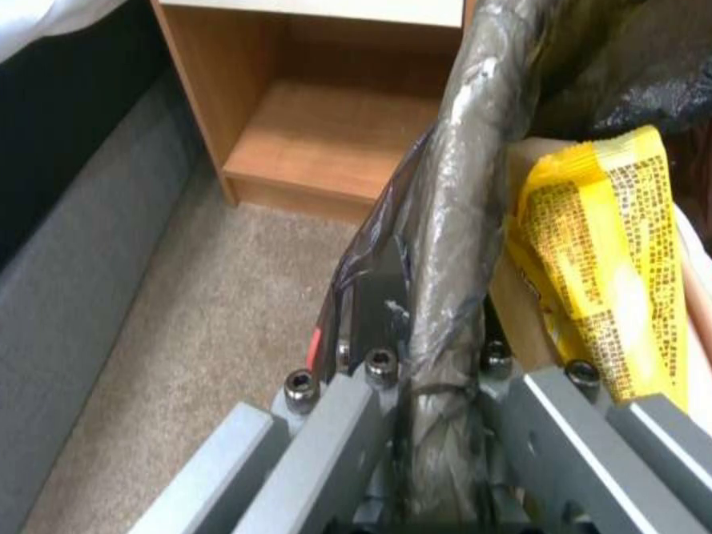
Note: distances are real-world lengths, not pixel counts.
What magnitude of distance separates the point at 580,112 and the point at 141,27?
0.556 metres

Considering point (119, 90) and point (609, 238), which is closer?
point (609, 238)

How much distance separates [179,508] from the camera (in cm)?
6.8

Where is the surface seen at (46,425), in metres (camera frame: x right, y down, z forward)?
(-0.380, 0.146, 0.485)

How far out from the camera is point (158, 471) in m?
0.492

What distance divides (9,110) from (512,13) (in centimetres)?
46.6

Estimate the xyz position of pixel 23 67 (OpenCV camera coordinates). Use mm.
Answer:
(-323, -146, 384)

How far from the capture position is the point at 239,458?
0.252 ft

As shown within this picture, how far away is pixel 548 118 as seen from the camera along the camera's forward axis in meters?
0.188

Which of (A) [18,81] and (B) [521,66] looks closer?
(B) [521,66]

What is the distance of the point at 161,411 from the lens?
0.530m

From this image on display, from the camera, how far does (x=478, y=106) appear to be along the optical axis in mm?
112

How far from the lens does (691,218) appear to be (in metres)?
0.226

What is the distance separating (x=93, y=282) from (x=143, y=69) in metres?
0.230

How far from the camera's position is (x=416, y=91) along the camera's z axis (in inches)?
26.77

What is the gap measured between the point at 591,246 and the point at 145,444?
21.27 inches

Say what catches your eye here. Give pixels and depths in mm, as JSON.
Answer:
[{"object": "yellow wrapper", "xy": [610, 254], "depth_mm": 157}]

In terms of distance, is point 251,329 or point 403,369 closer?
point 403,369
